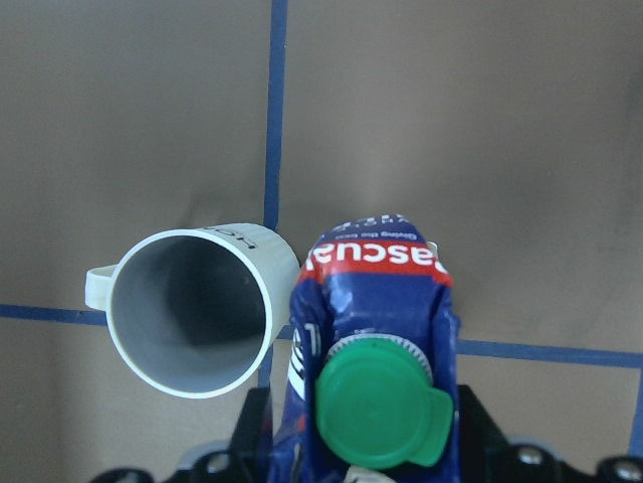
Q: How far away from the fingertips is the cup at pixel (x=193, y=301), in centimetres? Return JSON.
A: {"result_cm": 17.9}
